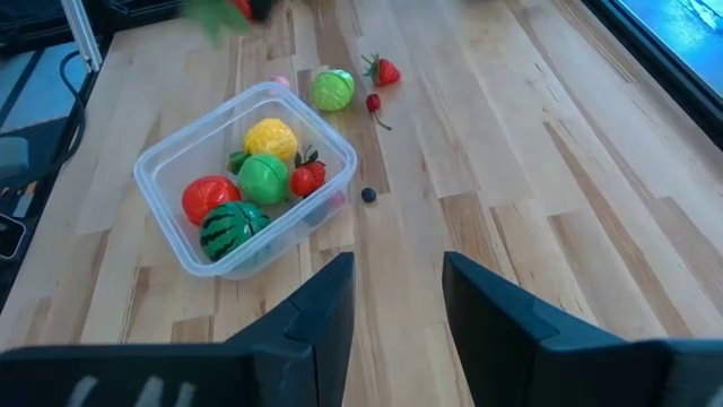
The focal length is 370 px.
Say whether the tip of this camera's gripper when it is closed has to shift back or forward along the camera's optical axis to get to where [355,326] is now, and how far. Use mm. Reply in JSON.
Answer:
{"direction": "forward", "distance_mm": 206}

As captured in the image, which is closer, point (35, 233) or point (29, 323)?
point (29, 323)

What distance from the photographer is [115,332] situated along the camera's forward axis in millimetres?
338

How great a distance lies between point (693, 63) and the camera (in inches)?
16.23

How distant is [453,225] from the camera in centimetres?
35.6

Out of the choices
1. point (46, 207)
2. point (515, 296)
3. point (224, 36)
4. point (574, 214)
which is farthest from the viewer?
point (224, 36)

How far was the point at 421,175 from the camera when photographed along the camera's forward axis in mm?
393

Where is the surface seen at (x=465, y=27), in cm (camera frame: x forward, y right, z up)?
(52.8, 14.2, 25.8)

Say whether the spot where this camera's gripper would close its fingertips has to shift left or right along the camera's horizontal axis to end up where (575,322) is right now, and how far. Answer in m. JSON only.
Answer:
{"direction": "right", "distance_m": 0.026}

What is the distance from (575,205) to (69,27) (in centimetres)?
87.4

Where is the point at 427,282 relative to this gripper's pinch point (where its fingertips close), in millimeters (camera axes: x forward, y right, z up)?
(219, 43, -49)

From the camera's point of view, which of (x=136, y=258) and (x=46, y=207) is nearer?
(x=136, y=258)

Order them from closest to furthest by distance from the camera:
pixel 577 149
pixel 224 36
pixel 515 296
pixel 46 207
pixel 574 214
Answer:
pixel 515 296 < pixel 574 214 < pixel 577 149 < pixel 46 207 < pixel 224 36

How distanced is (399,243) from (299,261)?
3.84 inches

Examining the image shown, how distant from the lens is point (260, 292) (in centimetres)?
34.2

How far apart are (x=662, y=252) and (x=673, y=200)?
6.1 cm

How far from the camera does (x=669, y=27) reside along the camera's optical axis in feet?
1.49

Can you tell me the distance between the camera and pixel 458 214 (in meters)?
0.36

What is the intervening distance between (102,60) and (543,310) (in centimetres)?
77.9

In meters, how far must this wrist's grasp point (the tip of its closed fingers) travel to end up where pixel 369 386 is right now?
0.22

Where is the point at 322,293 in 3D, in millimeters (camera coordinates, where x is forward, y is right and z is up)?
(78, -10, -18)

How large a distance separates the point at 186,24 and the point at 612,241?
71.8cm

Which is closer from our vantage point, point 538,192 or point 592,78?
point 538,192

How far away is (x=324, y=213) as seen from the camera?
0.36 meters

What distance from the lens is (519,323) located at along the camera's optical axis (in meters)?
0.06

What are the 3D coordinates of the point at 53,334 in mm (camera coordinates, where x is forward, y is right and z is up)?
(345, -299, -121)

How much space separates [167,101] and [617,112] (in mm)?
580
